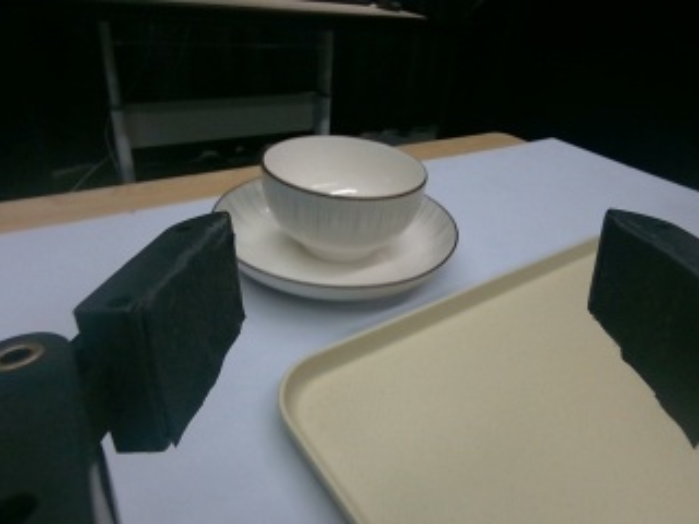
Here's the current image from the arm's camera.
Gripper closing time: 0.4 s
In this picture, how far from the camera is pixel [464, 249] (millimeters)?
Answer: 394 millimetres
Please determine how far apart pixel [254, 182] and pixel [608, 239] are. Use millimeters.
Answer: 337 millimetres
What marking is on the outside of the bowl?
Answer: Thin, faint vertical lines
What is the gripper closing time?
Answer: 0.4 s
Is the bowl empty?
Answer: Yes, the bowl looks empty.
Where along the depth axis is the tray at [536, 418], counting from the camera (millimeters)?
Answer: 242 millimetres
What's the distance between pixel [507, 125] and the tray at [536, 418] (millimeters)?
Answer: 1206 millimetres
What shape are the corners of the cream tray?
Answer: Rounded
